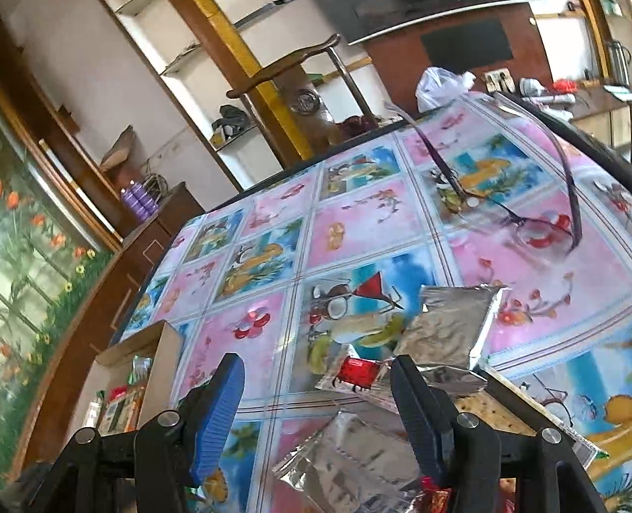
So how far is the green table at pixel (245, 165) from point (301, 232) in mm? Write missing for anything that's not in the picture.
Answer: missing
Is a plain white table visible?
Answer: no
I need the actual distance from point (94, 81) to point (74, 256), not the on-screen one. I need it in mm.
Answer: approx. 1109 mm
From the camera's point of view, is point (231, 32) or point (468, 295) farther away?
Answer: point (231, 32)
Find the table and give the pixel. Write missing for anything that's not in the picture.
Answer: (370, 236)
